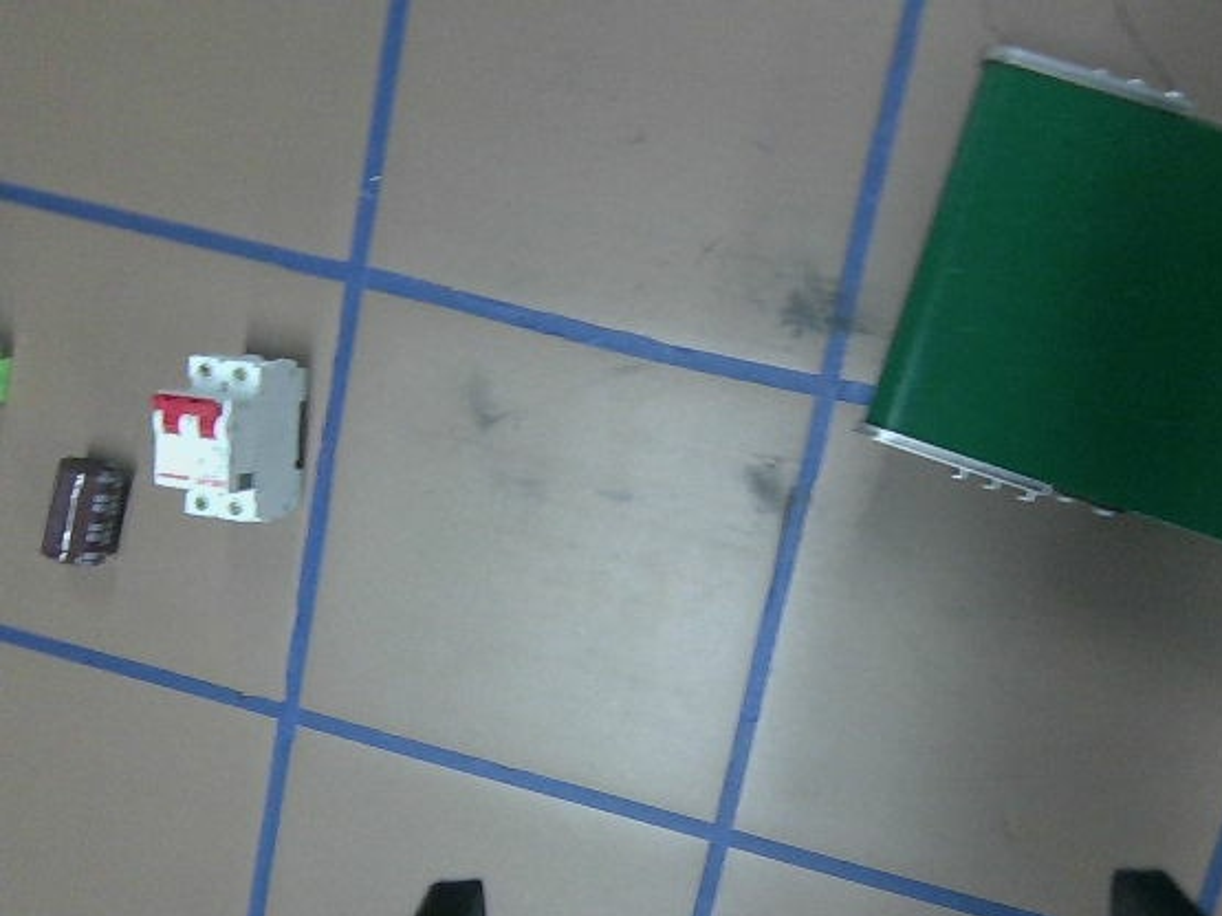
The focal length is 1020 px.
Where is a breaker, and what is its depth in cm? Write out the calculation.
Position in the image: (232, 437)
Edges: (223, 517), (231, 354)
Size in the image = √((231 - 223)² + (517 - 354)²) = 163 px
Physical size ≈ 7.7 cm
Distance from the camera = focal length × physical size / size in the image = 1020 × 7.7 / 163 = 48.2 cm
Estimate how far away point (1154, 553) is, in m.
0.48
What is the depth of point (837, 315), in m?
0.48
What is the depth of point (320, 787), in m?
0.55
